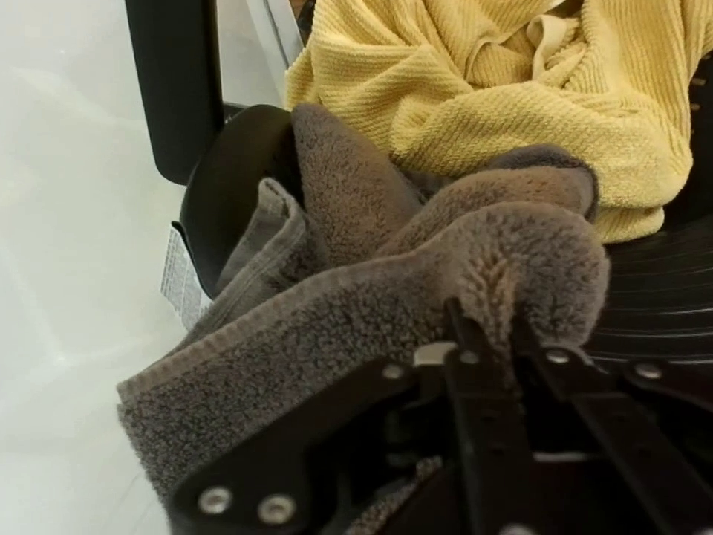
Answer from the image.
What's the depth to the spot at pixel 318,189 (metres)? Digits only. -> 0.323
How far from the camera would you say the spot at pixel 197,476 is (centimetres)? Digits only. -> 9.1
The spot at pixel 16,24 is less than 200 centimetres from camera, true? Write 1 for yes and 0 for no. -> 1
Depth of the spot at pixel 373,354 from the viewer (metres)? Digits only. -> 0.182
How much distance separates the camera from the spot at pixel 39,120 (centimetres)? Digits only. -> 110.3
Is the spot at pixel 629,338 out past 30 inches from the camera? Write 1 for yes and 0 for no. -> 0
